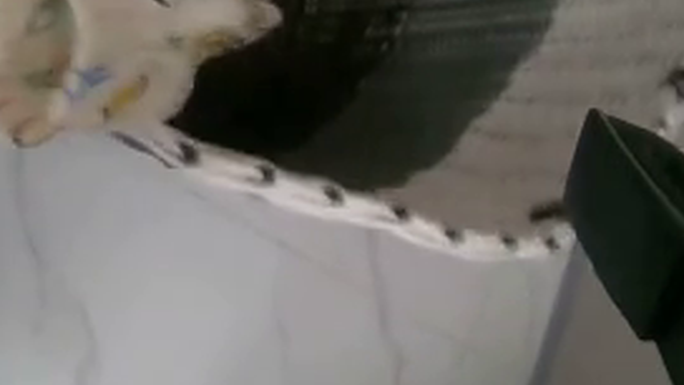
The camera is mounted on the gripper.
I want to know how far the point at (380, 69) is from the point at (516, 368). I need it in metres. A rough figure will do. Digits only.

0.56

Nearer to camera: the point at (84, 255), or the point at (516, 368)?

point at (84, 255)

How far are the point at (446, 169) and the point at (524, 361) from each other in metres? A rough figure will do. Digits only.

0.66

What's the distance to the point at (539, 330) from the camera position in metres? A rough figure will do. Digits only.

1.13

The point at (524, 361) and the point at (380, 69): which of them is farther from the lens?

point at (524, 361)

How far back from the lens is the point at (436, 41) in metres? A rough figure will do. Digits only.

0.68

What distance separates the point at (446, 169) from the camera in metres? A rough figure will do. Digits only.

0.52

